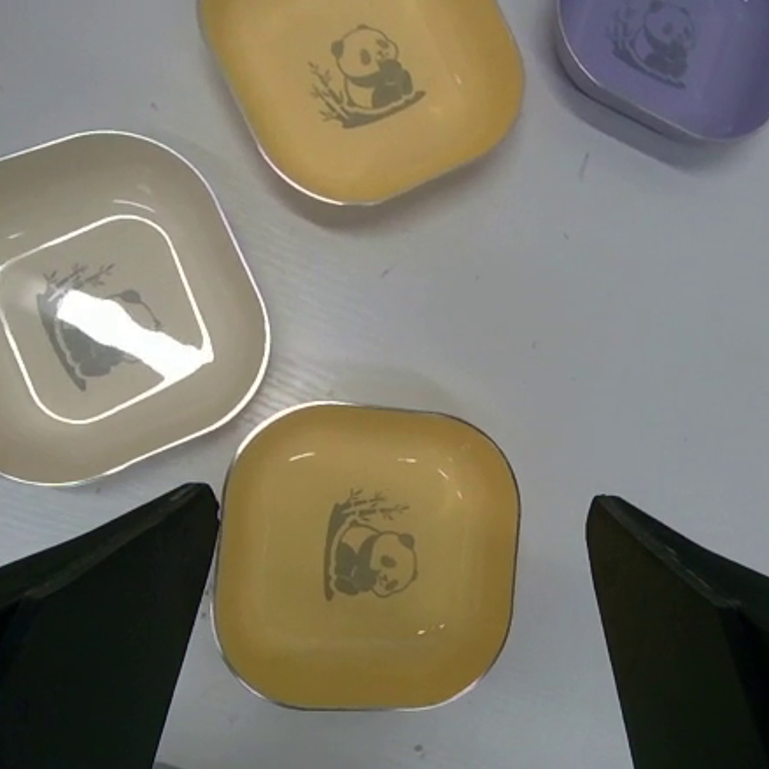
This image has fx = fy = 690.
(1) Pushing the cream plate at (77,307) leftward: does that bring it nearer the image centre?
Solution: No.
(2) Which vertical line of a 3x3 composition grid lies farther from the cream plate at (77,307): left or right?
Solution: Right.
